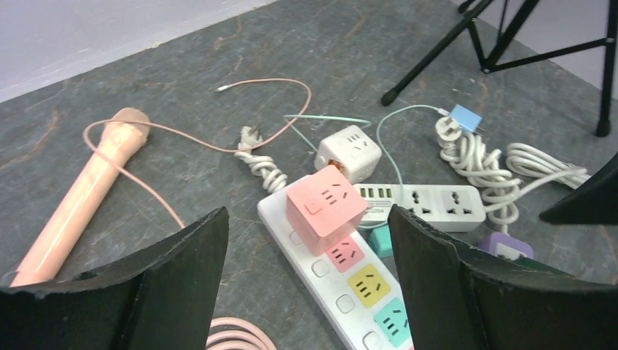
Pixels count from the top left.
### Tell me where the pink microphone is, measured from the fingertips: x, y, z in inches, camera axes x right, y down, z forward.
[-9.0, -2.5, 9.1]

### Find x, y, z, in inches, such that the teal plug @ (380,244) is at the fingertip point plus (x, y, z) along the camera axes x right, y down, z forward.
[2.9, 2.2, 7.5]

